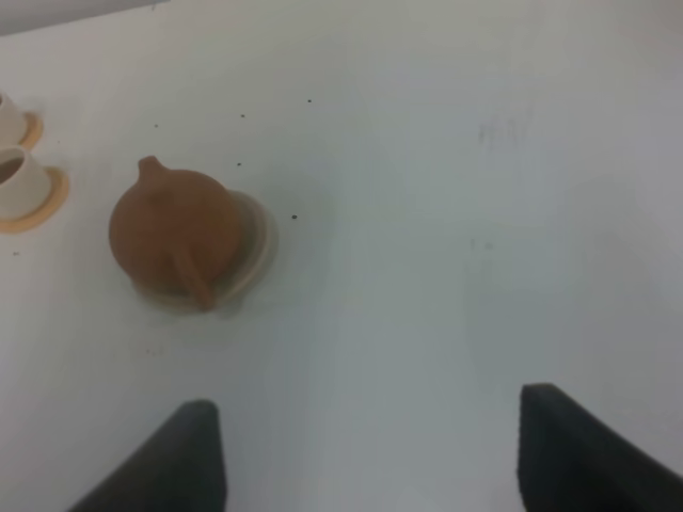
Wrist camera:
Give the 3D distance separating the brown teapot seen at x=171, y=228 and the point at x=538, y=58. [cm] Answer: 32.6 centimeters
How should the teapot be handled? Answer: Gently, keeping it upright
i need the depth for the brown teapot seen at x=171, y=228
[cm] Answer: 42.3 centimeters
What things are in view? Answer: Teapot, plate, two cups, coasters, gripper fingers
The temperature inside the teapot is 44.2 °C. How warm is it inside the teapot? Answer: It is 44.2 °C inside the teapot.
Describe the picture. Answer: A brown teapot sits on a round plate on a pale surface, with two white cups on tan coasters at the left edge and dark gripper fingers at the bottom.
